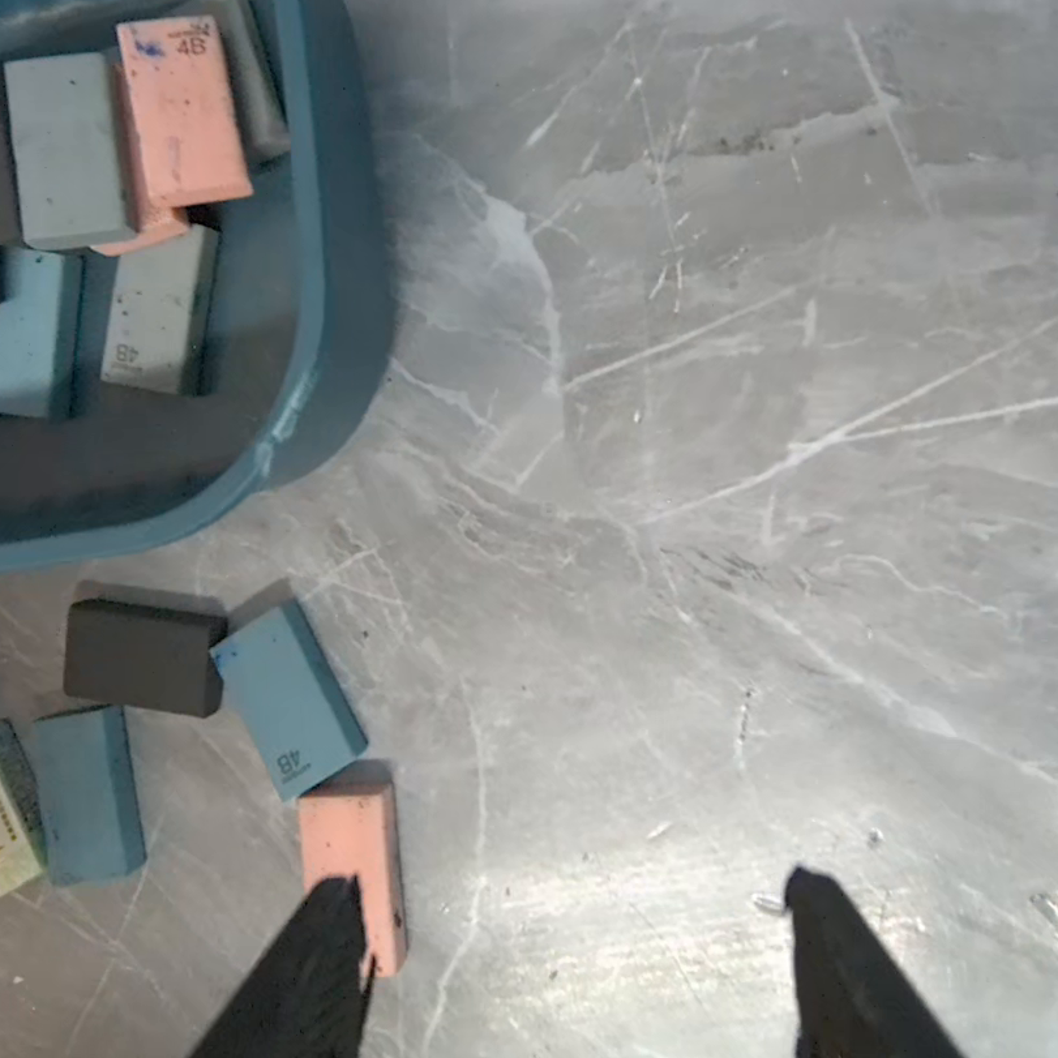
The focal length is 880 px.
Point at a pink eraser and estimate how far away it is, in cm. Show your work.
Position in the image: (191, 159)
Opposite edges: (167, 20), (198, 204)
Size in the image = √((198 − 167)² + (204 − 20)²) = 187 px
Actual size ≈ 4.6 cm
Distance = focal length × actual size / size in the image = 880 × 4.6 / 187 = 21.6 cm
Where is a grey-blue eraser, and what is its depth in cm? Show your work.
Position in the image: (278, 681)
Opposite edges: (246, 625), (327, 776)
Size in the image = √((327 − 246)² + (776 − 625)²) = 171 px
Actual size ≈ 4.4 cm
Distance = focal length × actual size / size in the image = 880 × 4.4 / 171 = 22.6 cm
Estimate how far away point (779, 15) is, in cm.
22.7
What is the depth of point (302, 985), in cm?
7.7
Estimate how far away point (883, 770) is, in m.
0.218
